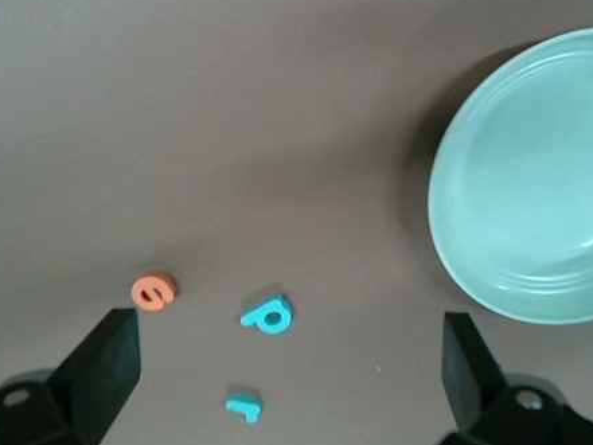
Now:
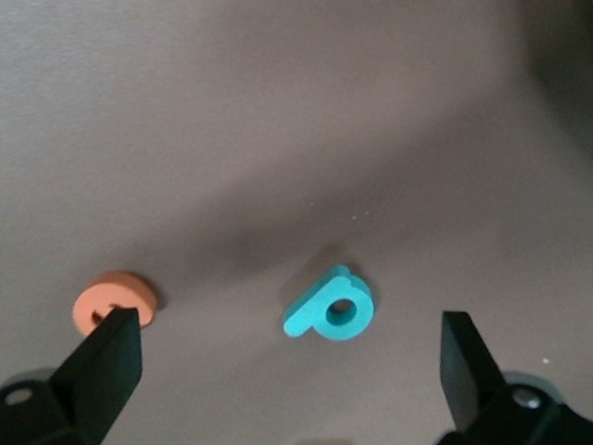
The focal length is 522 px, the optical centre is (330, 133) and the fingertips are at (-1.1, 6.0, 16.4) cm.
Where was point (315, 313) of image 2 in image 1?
[259, 316]
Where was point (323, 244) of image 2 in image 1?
[272, 280]
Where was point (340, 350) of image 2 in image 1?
[267, 338]
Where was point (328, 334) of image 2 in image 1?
[263, 328]
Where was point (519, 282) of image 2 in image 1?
[372, 323]
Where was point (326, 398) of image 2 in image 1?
[252, 363]
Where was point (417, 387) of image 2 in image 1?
[304, 368]
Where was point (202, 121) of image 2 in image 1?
[224, 205]
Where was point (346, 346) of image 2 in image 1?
[271, 337]
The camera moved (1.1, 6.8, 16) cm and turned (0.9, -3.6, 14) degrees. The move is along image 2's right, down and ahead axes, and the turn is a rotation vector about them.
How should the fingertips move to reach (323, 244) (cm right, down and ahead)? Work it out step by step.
Match in image 1: (272, 280)
Lens distortion: small
Without the rotation = (272, 280) rotated by (-0.9, 3.6, -14) degrees = (343, 294)
Disparity in y = 294 − 244 = 50 px
Pixels from centre = 294 − 133 = 161 px
Depth = (focal length × move down − pixels from centre × move ahead) / disparity = (522 × 6.8 − 161 × 16) / 50 = (3549.6 − 2576) / 50 = 973.6 / 50 = 19.5 cm
Right of the camera = (x − centre x) × depth / focal length = (323 − 330) × 19.5 / 522 = -0.3 cm
Down from the camera = (y − centre y) × depth / focal length = (244 − 133) × 19.5 / 522 = 4.1 cm
Offset = (right, down, depth) − fingertips = (-0.3, 4.1, 19.5) − (-1.1, 6.0, 16.4) = (0.8, -1.9, 3.1) cm
If I closed now, would that point be between the fingertips? no
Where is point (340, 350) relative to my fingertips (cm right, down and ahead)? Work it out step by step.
Match in image 1: (267, 338)
Lens distortion: small, but the point shifts too little to triangulate reliably
Estimated depth ≈ 20.5 cm
Right of the camera = (x − centre x) × depth / focal length = (340 − 330) × 20.5 / 522 = 0.4 cm
Down from the camera = (y − centre y) × depth / focal length = (350 − 133) × 20.5 / 522 = 8.5 cm
Offset = (right, down, depth) − fingertips = (0.4, 8.5, 20.5) − (-1.1, 6.0, 16.4) = (1.5, 2.5, 4.1) cm
If I closed now, would that point be between the fingertips? no
